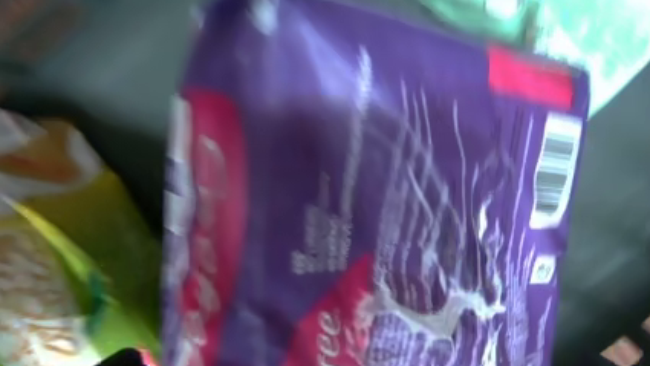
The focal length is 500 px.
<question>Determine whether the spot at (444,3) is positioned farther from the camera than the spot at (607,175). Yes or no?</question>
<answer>no</answer>
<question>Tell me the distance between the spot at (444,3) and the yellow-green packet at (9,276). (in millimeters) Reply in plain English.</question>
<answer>163 millimeters or so.</answer>
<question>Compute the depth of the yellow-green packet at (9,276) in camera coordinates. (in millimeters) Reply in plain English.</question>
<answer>The camera is 153 millimeters from the yellow-green packet at (9,276).</answer>
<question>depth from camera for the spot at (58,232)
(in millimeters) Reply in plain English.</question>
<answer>It's roughly 160 millimeters from the lens.</answer>
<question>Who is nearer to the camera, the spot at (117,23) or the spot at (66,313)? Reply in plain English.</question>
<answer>The nearer one is the spot at (66,313).</answer>
